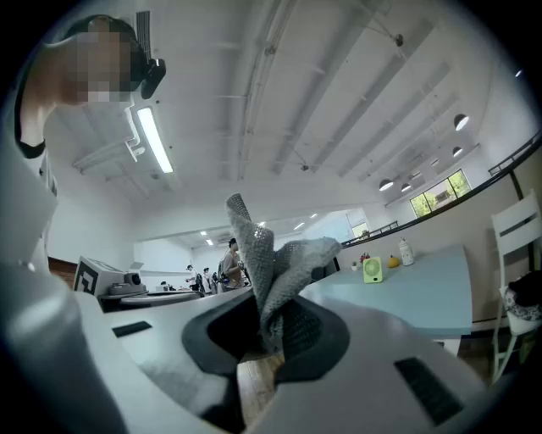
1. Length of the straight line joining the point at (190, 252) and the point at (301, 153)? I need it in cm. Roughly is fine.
663 cm
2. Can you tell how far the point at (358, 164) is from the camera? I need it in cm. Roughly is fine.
398 cm
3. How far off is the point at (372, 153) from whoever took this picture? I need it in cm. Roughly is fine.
353 cm
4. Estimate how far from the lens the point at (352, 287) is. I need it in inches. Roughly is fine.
27 in
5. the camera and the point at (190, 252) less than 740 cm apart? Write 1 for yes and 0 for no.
1
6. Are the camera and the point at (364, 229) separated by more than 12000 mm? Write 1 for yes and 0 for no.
0
